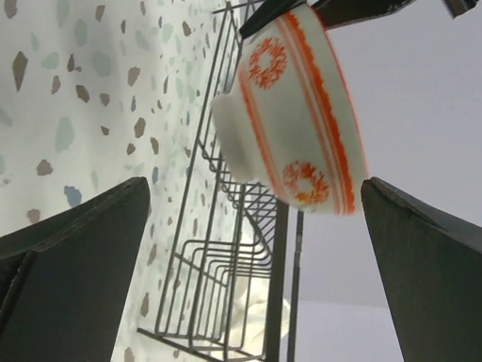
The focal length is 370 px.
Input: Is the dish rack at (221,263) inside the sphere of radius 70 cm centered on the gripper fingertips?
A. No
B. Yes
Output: B. Yes
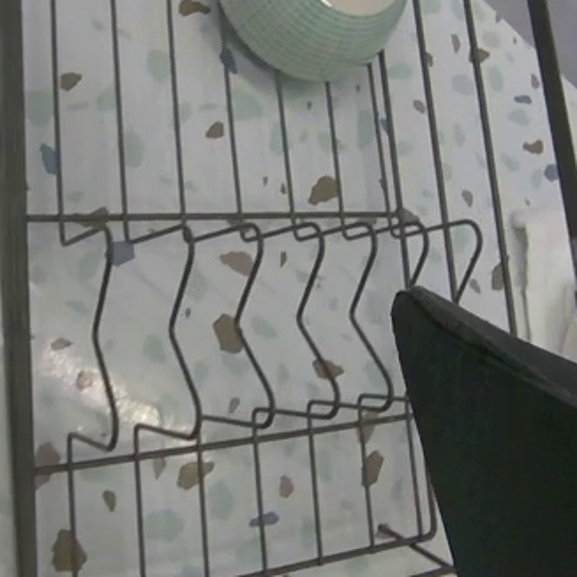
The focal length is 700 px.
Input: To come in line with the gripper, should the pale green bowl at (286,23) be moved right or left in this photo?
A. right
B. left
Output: B. left
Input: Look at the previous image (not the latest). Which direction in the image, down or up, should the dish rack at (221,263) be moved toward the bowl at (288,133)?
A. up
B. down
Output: A. up
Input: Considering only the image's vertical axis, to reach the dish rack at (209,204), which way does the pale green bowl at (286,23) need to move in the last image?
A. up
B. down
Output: B. down
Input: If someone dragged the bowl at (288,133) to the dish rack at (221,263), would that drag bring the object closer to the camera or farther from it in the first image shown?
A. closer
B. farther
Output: B. farther
